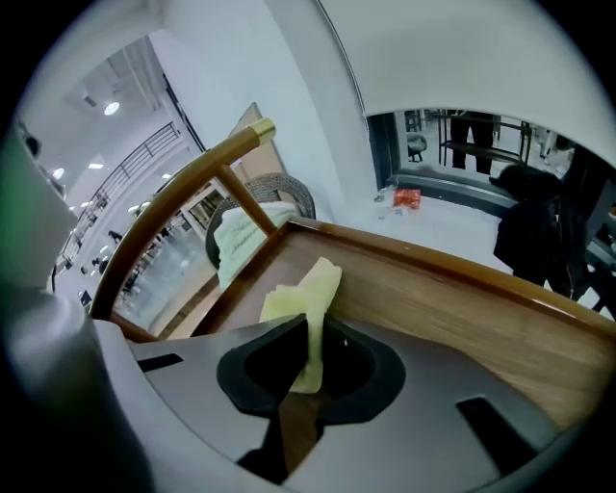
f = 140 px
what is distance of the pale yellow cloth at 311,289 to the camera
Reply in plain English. 11.6 cm, roughly.
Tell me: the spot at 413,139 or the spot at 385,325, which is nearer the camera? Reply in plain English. It's the spot at 385,325.
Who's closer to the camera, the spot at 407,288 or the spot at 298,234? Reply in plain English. The spot at 407,288 is the nearer one.
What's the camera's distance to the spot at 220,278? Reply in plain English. Approximately 51.3 cm.
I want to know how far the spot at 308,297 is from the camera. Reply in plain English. Depth: 11.2 cm.
